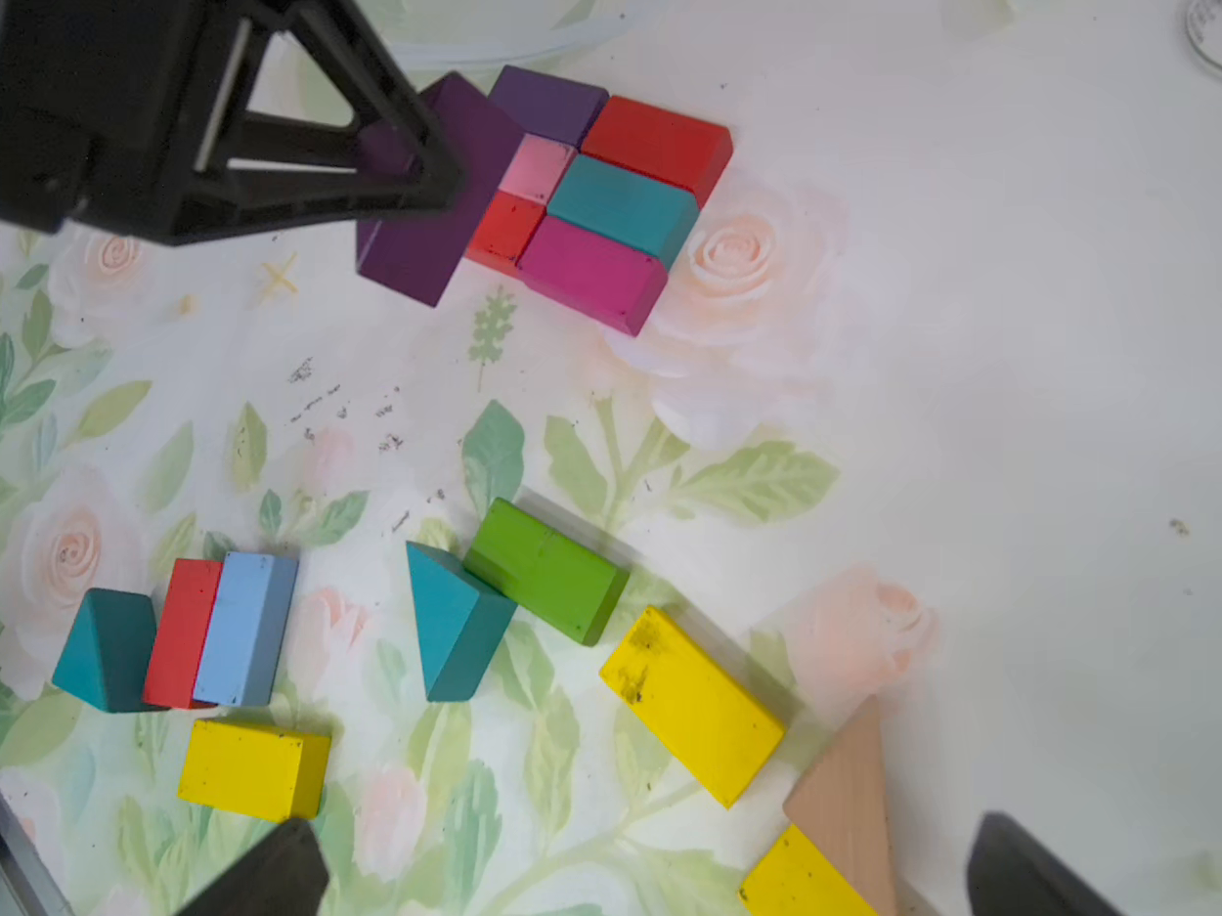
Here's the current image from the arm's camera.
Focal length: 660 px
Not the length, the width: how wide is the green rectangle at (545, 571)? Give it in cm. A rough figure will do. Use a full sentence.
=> In reality, the green rectangle at (545, 571) is 3 centimetres wide.
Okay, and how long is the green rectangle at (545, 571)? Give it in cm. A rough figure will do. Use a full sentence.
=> The length of the green rectangle at (545, 571) is about 6 centimetres.
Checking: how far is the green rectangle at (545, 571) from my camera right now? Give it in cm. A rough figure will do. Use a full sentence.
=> Looking through the camera, the green rectangle at (545, 571) is about 25 centimetres away.
